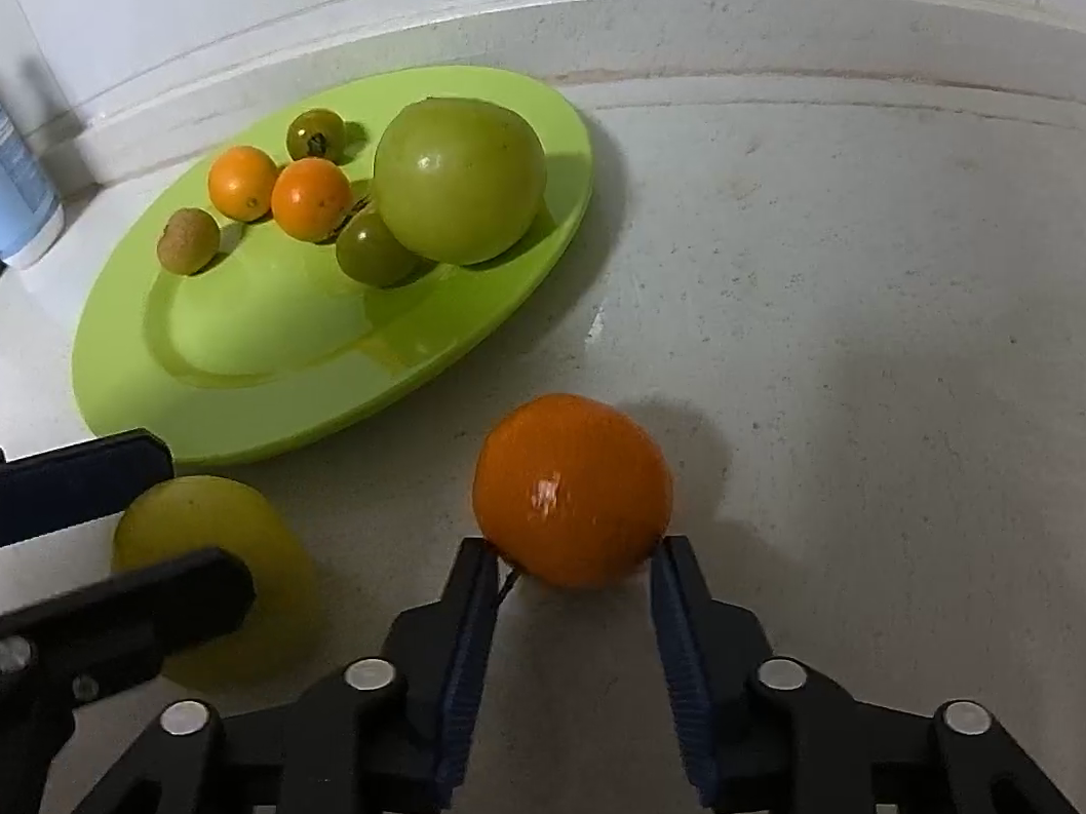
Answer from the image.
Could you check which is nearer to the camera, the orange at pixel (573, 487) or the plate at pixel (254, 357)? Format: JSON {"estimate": "orange"}
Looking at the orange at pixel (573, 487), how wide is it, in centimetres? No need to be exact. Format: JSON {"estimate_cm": 4}
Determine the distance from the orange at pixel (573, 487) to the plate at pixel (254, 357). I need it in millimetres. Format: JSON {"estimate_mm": 136}
